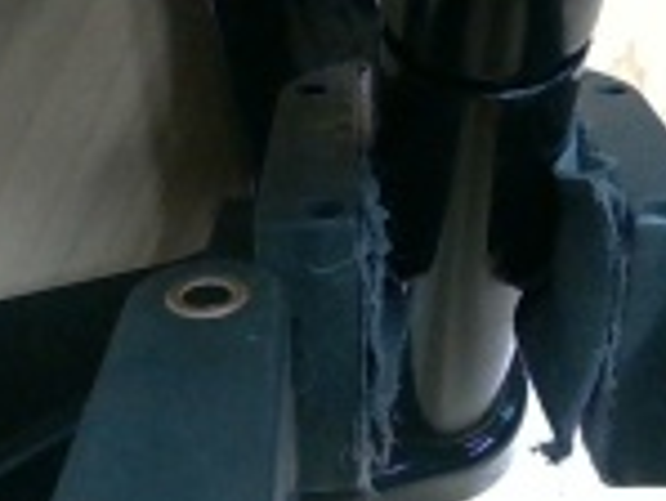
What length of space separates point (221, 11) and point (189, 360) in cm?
11.1

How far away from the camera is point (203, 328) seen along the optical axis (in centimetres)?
7.3

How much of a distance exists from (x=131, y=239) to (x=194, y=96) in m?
0.03

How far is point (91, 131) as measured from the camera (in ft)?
0.54

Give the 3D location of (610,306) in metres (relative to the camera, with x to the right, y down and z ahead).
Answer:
(0.024, 0.005, 0.083)

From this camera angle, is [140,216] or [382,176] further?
[140,216]

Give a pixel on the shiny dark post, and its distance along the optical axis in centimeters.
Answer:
[471,87], 8.2 centimeters

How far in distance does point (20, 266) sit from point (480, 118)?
91 mm

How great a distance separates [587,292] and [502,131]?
0.02 m

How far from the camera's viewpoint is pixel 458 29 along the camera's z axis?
78mm

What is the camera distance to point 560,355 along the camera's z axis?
0.10 metres

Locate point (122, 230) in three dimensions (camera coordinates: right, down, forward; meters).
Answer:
(-0.033, -0.003, 0.154)

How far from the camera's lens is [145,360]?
0.07m

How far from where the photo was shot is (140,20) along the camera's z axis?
0.580 feet

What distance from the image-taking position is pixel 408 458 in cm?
11.0

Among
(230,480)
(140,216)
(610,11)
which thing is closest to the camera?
(230,480)

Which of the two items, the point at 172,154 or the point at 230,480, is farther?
the point at 172,154

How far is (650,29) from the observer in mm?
174
